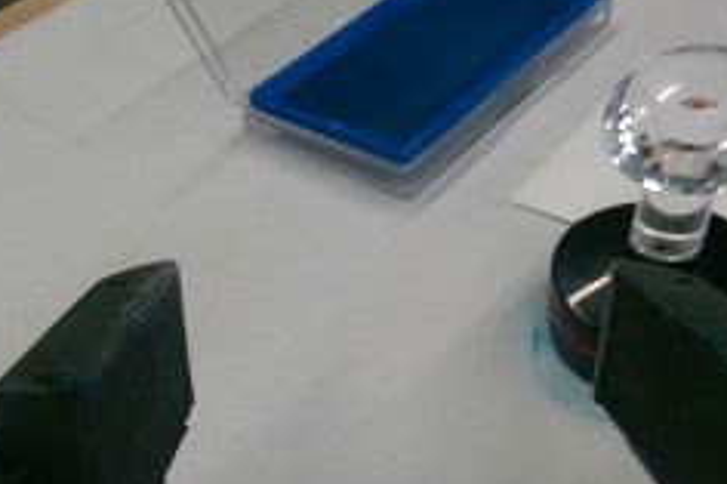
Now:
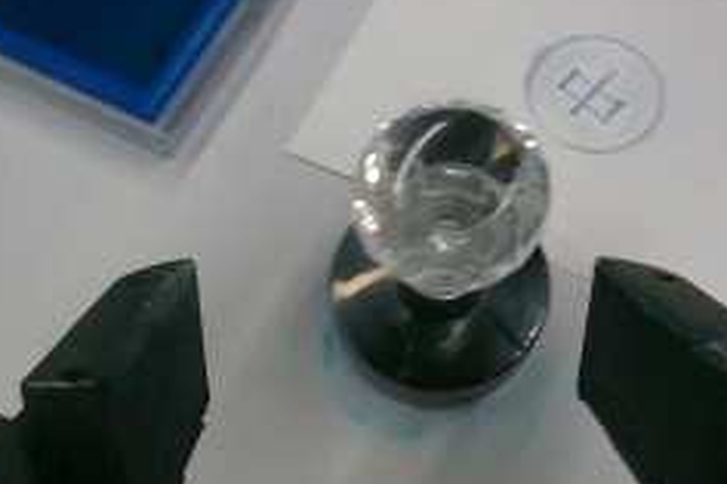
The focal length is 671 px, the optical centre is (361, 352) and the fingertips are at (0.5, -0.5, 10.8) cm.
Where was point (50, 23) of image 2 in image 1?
[336, 105]
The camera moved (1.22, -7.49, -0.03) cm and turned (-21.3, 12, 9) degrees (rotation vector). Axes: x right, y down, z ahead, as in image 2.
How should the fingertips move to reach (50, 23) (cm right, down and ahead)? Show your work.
Same point in image 1: (336, 105)
Lens distortion: small
With the camera's turn undone = (336, 105) rotated by (21.3, -12, -9) degrees = (91, -239)
Disparity in y = -239 - 23 = -262 px
Pixels from centre = -239 - 352 = -591 px
Depth = (focal length * move down - pixels from centre * move ahead) / disparity = (671 * (-7.49) - (-591) * (-0.03)) / (-262) = (-5025.79 - 17.73) / (-262) = -5043.52 / (-262) = 19.3 cm
Right of the camera = (x - centre x) * depth / focal length = (50 - 361) * 19.3 / 671 = -8.9 cm
Down from the camera = (y - centre y) * depth / focal length = (23 - 352) * 19.3 / 671 = -9.5 cm
From the fingertips = (right, down, depth) - fingertips = (-8.9, -9.5, 19.3) - (0.5, -0.5, 10.8) = (-9.4, -9.0, 8.5) cm
Between the fingers? no
